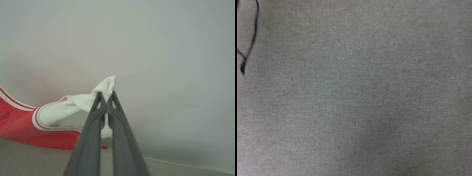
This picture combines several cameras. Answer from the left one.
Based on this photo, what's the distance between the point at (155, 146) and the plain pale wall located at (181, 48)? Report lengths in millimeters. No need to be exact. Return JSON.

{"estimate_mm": 332}

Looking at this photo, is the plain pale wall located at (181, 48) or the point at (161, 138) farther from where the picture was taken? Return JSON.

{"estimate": "point at (161, 138)"}

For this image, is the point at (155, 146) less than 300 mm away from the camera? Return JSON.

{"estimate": false}

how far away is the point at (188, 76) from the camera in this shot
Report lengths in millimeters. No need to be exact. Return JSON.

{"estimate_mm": 290}

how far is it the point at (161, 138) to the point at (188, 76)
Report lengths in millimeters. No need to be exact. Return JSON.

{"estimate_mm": 240}

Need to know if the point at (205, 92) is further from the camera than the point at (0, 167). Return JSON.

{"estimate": true}

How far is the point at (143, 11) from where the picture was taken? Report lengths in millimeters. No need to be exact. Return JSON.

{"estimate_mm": 220}

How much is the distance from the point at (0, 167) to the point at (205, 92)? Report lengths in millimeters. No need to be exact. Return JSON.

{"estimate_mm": 507}

